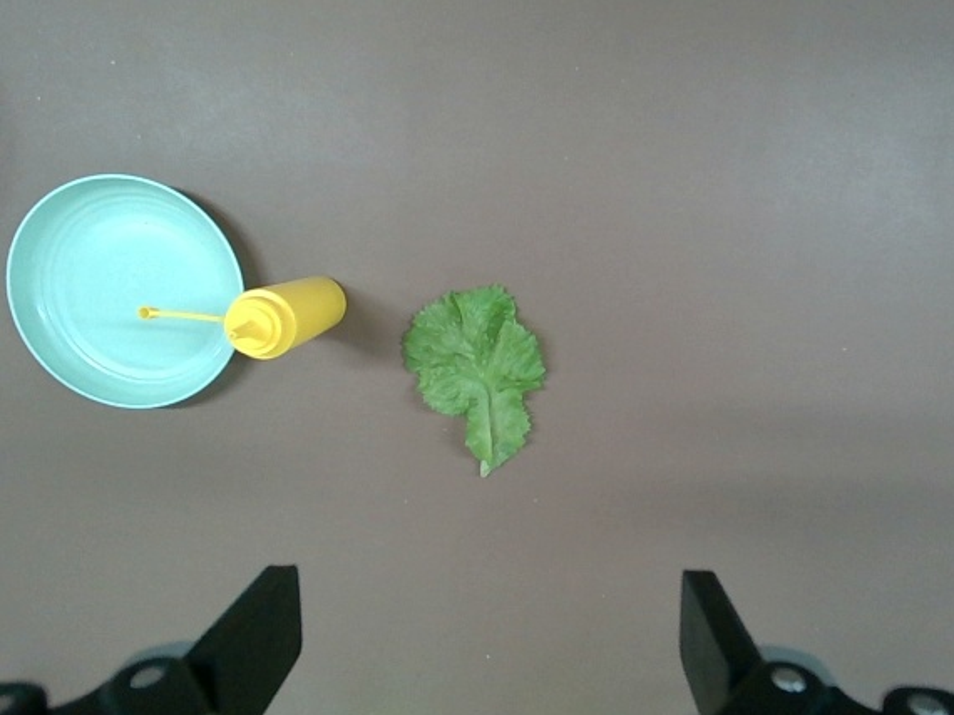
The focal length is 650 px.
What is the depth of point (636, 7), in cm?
53.4
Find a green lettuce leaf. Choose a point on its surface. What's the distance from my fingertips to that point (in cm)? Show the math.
Where the fingertips would meet: pixel (497, 585), depth ≈ 16.4 cm
Green lettuce leaf: pixel (476, 364), depth ≈ 57.2 cm
Ahead = object depth - fingertip depth = 57.2 - 16.4 = 40.8 cm
Right of the fingertips ≈ -4.5 cm
Down from the fingertips ≈ -4.7 cm
Total distance = sqrt(ahead^2 + right^2 + down^2) = sqrt(40.8^2 + (-4.5)^2 + (-4.7)^2) = 41.3 cm
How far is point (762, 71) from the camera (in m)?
0.544
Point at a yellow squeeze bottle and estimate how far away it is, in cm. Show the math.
Pixel: (285, 315)
Opposite edges: (271, 285), (300, 344)
Size in the image = sqrt((300 - 271)^2 + (344 - 285)^2) = 66 px
True size ≈ 4.4 cm
Distance from the camera = focal length * true size / size in the image = 650 * 4.4 / 66 = 43.3 cm
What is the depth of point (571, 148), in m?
0.553
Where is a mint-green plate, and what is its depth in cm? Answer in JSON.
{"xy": [101, 290], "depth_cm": 56.3}
